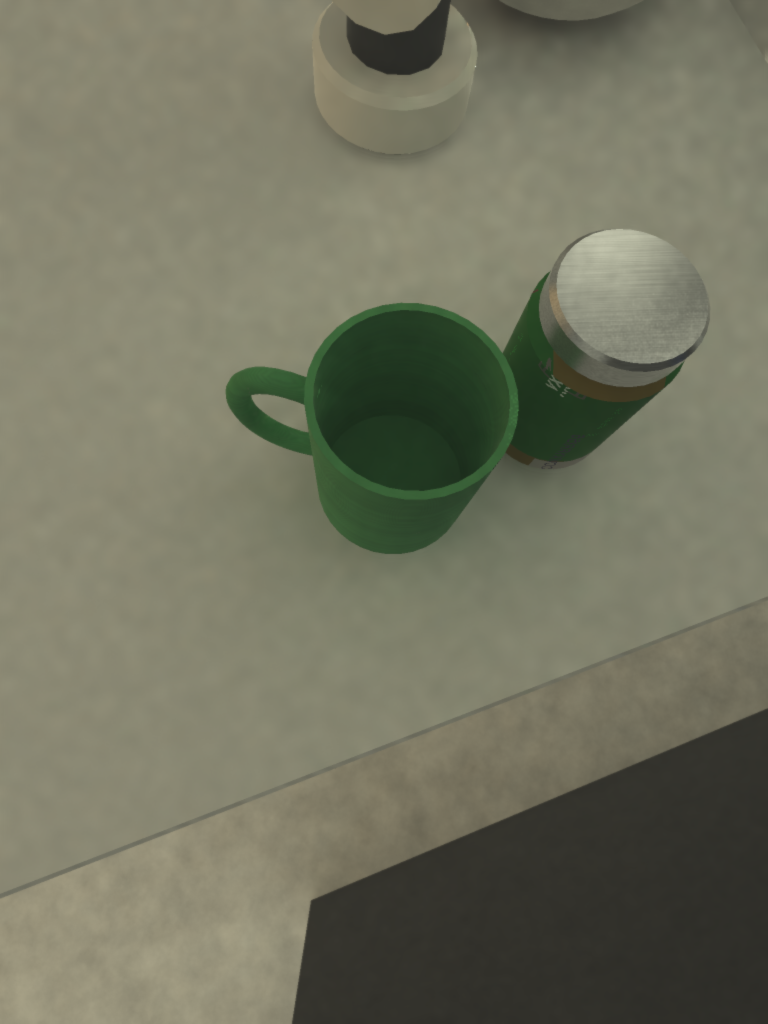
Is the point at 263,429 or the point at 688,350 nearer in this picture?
the point at 688,350

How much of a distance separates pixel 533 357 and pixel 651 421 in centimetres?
11.8

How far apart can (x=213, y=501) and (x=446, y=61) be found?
0.877ft

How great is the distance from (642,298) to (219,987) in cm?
126.0

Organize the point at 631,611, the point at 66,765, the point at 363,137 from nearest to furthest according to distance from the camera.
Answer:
the point at 66,765 < the point at 631,611 < the point at 363,137

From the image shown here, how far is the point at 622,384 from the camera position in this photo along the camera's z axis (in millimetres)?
206

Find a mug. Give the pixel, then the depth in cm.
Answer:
[393, 421], 28.9 cm

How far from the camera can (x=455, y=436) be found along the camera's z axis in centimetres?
27.4

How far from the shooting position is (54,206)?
0.315 m

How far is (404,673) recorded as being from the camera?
26.2 centimetres

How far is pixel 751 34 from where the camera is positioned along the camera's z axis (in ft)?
1.250

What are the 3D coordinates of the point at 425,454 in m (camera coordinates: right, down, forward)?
(0.020, -0.028, 0.286)

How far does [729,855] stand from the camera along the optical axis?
0.700 meters

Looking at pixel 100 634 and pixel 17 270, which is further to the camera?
pixel 17 270

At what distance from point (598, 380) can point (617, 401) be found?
1.3 centimetres

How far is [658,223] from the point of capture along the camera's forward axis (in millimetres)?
337

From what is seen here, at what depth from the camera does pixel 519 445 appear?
27.2 centimetres

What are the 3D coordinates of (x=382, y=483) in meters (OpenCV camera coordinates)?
(-0.001, -0.014, 0.281)
